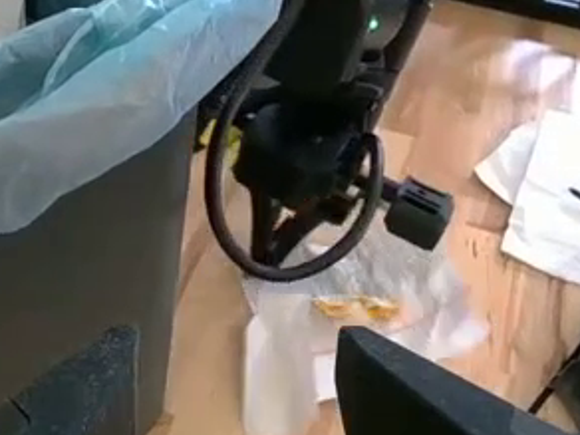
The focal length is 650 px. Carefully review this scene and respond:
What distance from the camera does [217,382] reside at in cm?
38.4

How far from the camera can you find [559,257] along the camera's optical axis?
0.484 metres

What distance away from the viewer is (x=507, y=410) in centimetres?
7.8

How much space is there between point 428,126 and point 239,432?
310 millimetres

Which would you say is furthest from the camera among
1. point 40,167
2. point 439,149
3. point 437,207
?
point 439,149

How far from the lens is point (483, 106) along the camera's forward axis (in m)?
0.584

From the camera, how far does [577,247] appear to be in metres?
0.491

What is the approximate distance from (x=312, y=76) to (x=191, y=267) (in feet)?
0.591

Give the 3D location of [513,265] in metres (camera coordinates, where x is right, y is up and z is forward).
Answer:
(0.152, -0.034, 0.476)

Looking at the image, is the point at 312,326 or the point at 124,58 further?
the point at 312,326

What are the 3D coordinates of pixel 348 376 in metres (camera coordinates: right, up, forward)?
(0.009, -0.024, 0.100)

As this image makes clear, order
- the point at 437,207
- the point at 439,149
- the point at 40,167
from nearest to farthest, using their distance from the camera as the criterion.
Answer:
the point at 40,167, the point at 437,207, the point at 439,149

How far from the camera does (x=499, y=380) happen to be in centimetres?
41.5

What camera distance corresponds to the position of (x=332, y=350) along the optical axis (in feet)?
1.347

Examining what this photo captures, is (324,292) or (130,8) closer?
(130,8)

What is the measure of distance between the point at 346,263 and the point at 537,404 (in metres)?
0.143

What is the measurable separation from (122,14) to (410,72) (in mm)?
506

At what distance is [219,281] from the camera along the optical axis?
0.432m

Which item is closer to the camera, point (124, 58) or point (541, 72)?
point (124, 58)

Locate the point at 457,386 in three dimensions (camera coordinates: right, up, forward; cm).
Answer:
(2.1, -2.1, 8.4)

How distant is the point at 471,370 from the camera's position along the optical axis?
1.367ft

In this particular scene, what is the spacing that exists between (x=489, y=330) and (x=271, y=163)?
194 mm

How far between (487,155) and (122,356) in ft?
1.617
